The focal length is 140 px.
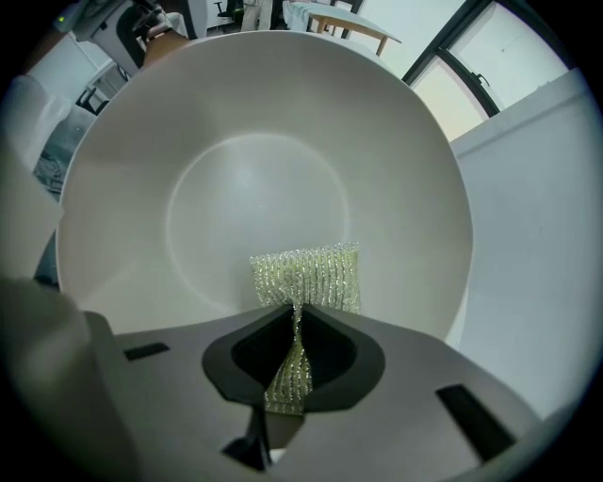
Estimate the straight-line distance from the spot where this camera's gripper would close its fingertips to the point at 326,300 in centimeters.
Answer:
3.2

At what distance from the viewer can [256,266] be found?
124 millimetres

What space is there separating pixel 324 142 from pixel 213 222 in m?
0.14

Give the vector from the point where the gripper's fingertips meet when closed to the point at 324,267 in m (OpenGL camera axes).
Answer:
(0.030, 0.025, -0.017)

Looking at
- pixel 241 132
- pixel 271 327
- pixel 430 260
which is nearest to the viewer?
pixel 271 327

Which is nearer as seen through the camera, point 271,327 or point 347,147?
point 271,327

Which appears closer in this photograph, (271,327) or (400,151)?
(271,327)

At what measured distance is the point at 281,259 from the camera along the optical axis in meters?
0.12

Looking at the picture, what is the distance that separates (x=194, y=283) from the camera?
0.12m

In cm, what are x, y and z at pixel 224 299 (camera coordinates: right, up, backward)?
(-7.1, -6.1, -11.9)

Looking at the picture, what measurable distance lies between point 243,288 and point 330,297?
7.9cm

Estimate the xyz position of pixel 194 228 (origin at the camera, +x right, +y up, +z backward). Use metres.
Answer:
(-0.104, 0.008, -0.122)

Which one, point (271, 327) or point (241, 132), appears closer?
point (271, 327)

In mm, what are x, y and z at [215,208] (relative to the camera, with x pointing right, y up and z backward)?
(-83, 27, -127)

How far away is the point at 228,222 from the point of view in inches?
5.02

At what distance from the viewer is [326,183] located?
143 millimetres

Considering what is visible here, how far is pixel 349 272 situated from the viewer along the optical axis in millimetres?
123

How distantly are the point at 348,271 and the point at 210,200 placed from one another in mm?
150

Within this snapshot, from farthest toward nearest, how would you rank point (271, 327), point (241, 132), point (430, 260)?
point (241, 132), point (430, 260), point (271, 327)

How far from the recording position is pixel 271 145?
139mm

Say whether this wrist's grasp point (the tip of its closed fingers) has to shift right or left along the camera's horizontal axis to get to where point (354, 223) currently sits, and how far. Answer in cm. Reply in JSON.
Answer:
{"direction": "right", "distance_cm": 6.3}

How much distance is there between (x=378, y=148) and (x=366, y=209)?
6.8cm

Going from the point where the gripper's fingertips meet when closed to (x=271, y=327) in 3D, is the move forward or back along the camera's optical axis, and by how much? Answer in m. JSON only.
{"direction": "back", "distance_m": 0.030}

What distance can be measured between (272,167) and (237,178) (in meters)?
0.04

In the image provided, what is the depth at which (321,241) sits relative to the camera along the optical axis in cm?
13.5

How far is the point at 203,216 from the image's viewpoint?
12.5cm
